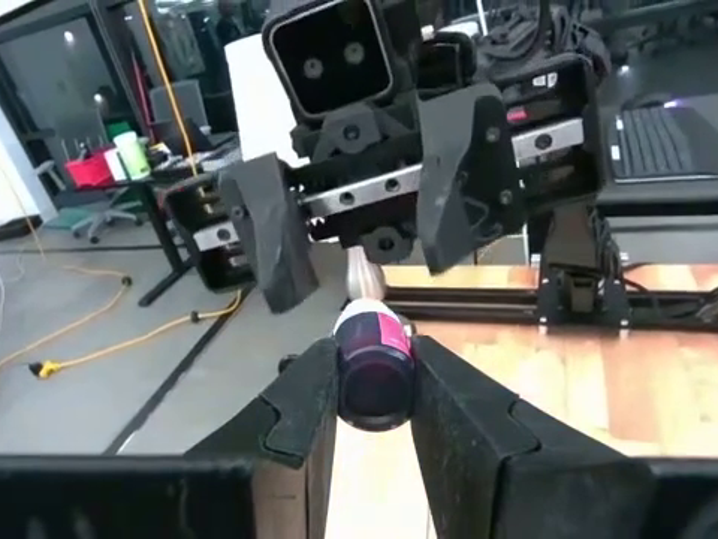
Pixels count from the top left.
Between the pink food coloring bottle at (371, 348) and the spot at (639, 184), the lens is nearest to the pink food coloring bottle at (371, 348).
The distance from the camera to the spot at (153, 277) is 3.38 meters.
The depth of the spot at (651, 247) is 2.48 meters.
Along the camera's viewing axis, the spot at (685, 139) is 1.06 meters out.
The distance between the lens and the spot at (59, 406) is 2.31 meters.
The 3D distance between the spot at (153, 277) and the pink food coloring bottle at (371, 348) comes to 3.60 meters.
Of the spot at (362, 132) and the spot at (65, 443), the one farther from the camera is the spot at (65, 443).
